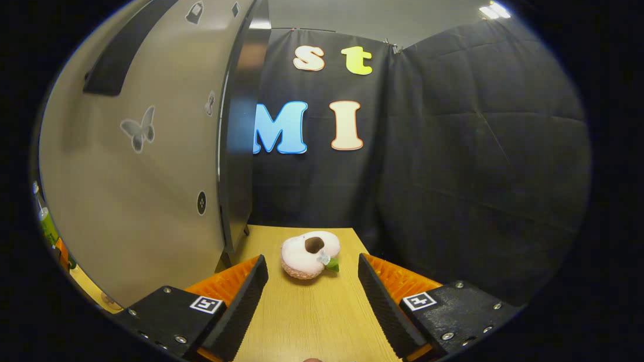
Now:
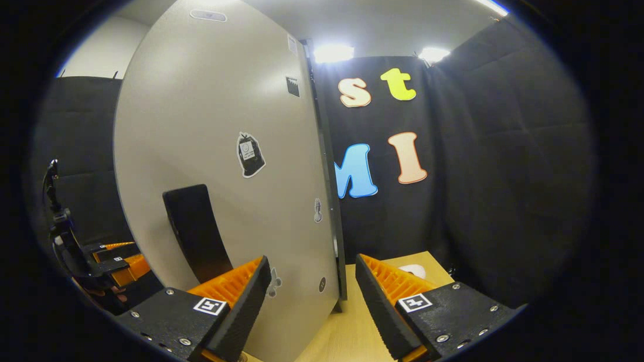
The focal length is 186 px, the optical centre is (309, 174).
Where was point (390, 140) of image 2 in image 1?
[332, 105]
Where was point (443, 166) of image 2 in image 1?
[382, 140]
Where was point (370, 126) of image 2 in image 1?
[315, 89]
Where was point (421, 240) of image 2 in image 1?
[347, 213]
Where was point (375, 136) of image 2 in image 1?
[317, 98]
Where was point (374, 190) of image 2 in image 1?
[302, 149]
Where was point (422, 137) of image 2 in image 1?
[366, 109]
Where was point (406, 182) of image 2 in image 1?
[339, 148]
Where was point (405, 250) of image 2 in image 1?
[326, 221]
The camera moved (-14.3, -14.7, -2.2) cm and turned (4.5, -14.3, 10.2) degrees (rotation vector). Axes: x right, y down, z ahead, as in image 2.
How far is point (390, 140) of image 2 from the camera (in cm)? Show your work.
In image 1: (332, 105)
Lens distortion: too large to triangulate
Depth ~ 80.2 cm
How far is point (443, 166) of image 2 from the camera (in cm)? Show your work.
In image 1: (382, 140)
Lens distortion: too large to triangulate
Depth ~ 72.6 cm
